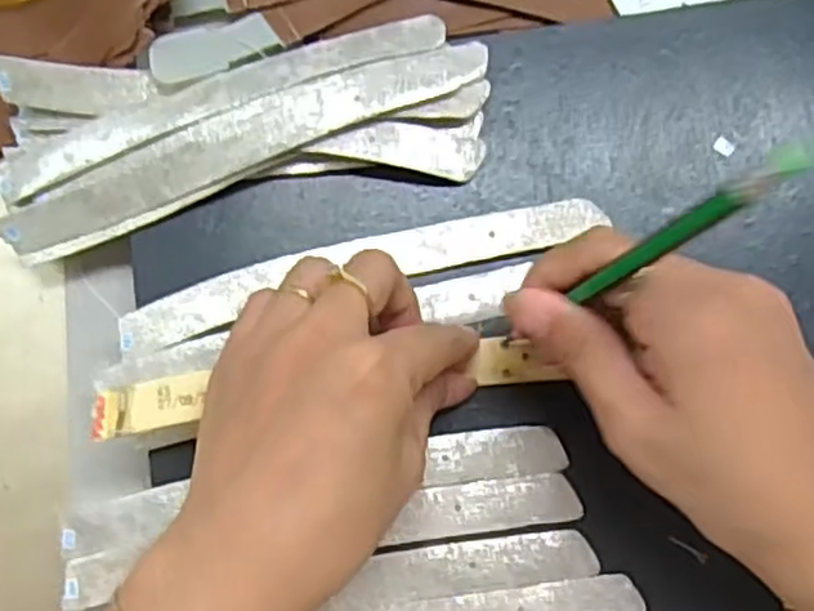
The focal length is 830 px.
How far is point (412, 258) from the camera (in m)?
0.33
